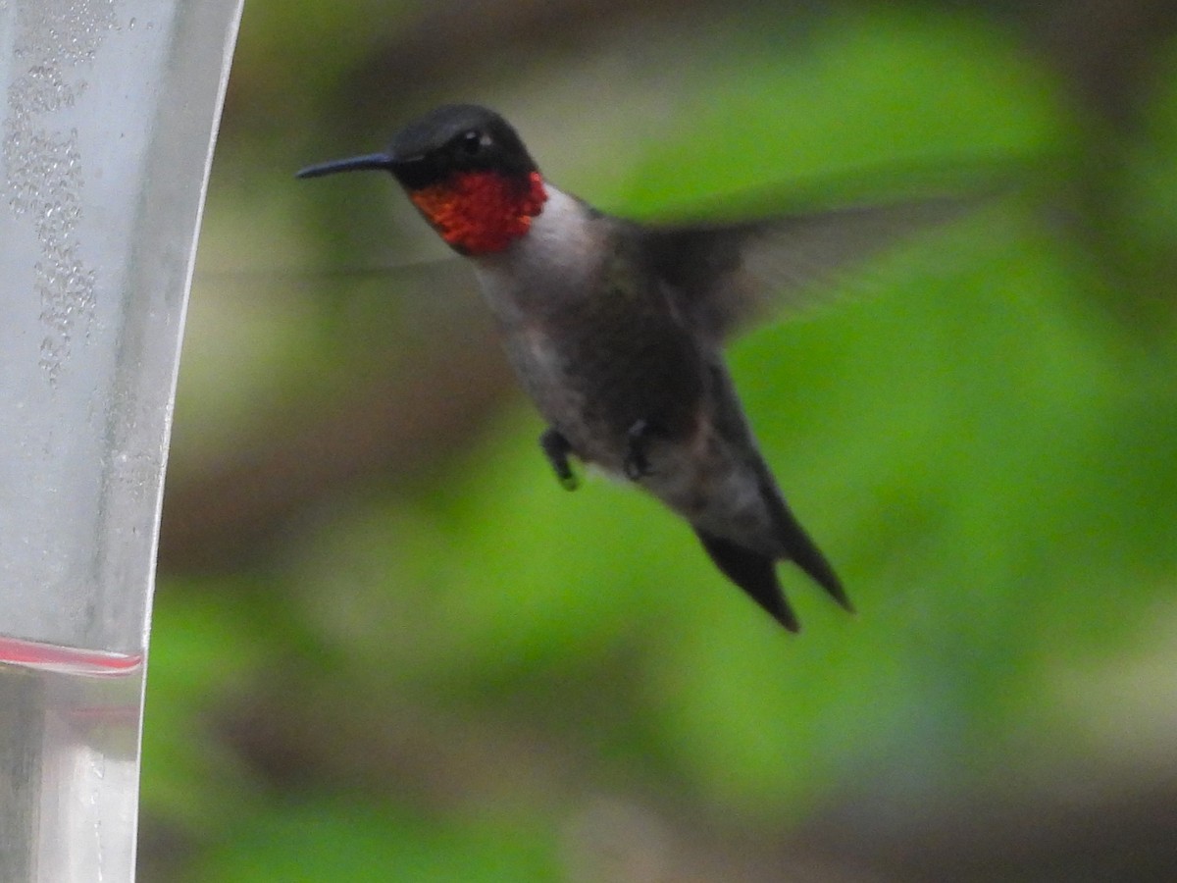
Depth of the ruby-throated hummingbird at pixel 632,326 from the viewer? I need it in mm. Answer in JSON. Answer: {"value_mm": 274}
